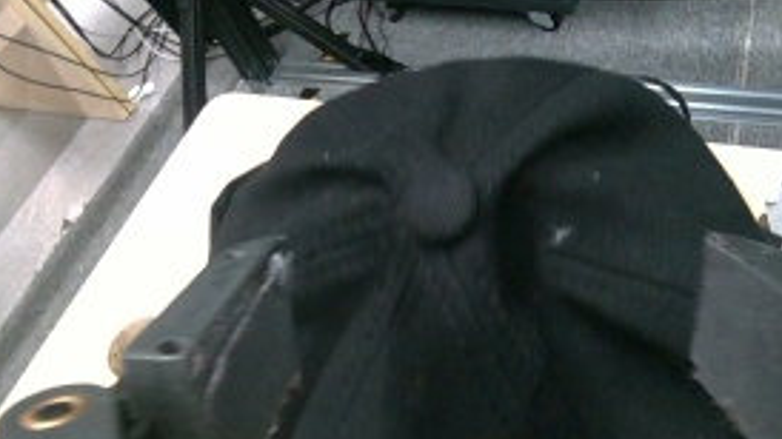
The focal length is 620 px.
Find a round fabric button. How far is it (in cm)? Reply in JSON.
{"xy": [440, 192], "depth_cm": 13.6}
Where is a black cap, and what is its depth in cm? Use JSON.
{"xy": [495, 195], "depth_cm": 13.7}
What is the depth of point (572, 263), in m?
0.144
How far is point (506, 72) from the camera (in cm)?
15.7
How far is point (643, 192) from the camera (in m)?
0.147
